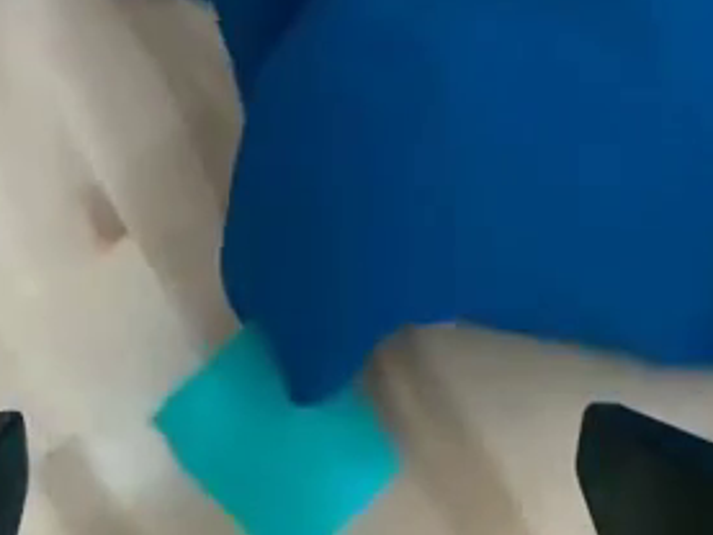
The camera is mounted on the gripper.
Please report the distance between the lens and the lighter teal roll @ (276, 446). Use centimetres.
about 19.6 centimetres

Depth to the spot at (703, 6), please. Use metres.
about 0.196 metres

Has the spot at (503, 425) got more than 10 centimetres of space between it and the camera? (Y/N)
Y

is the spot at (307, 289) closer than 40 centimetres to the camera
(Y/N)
Y

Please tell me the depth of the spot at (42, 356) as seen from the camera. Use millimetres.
about 244 millimetres

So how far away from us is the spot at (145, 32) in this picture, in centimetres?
about 26.1 centimetres

